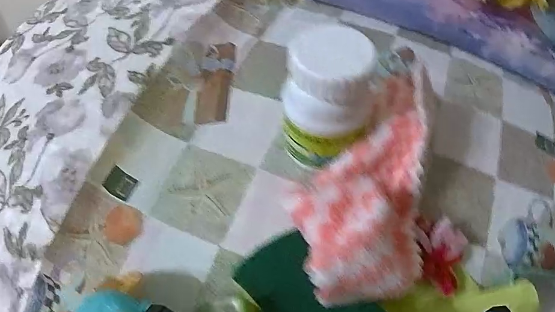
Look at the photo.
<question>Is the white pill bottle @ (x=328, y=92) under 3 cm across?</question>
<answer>no</answer>
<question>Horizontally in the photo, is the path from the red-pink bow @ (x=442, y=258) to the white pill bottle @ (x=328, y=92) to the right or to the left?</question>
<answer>left</answer>
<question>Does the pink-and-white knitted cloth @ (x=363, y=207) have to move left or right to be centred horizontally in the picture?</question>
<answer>left</answer>
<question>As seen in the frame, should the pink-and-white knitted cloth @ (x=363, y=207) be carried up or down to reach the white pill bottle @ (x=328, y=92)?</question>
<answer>up</answer>
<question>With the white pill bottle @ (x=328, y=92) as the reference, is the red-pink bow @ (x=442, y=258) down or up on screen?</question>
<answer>down</answer>
